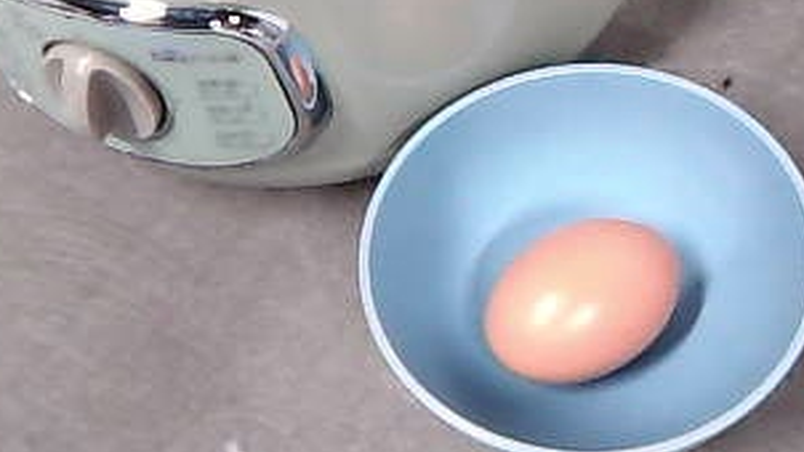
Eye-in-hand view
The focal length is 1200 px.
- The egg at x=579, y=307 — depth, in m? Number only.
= 0.340
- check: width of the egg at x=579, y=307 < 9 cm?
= Yes.
